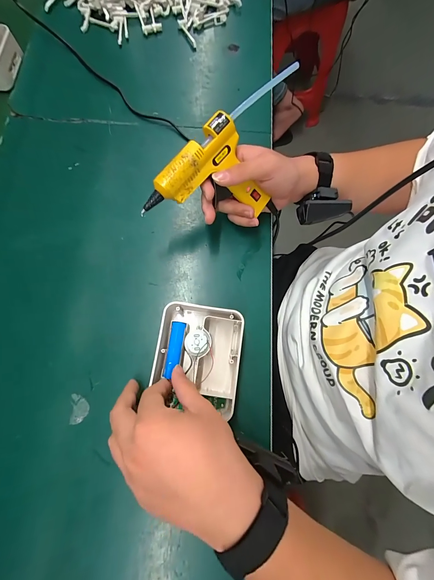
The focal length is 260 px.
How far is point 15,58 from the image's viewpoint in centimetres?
45.9

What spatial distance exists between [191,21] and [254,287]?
526 mm

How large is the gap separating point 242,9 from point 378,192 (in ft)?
1.51

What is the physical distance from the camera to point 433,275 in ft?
0.80

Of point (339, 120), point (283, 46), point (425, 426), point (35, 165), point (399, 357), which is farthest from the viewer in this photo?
point (339, 120)

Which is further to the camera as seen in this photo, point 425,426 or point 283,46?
point 283,46

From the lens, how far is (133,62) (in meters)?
0.46

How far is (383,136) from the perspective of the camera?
154.8 cm

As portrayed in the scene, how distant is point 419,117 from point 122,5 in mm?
1714

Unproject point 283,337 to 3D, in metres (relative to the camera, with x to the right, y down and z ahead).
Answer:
(0.110, 0.079, 0.429)

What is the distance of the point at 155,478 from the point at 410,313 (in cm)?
27.6

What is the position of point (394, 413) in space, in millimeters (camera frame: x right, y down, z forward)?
(177, 123, 260)

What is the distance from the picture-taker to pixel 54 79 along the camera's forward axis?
45.0 cm

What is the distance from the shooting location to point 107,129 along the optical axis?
43.4cm

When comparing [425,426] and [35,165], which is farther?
[35,165]

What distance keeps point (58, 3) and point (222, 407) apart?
77.4 cm

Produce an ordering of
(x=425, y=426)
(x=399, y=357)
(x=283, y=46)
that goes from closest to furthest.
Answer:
1. (x=425, y=426)
2. (x=399, y=357)
3. (x=283, y=46)

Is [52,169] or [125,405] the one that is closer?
[125,405]

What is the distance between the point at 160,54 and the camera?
1.565 ft

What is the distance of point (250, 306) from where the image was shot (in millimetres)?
368

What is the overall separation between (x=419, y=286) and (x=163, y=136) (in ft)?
1.39

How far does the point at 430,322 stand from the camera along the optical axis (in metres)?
0.24

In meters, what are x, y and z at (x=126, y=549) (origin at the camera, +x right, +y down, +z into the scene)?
(-0.100, 0.287, 0.288)
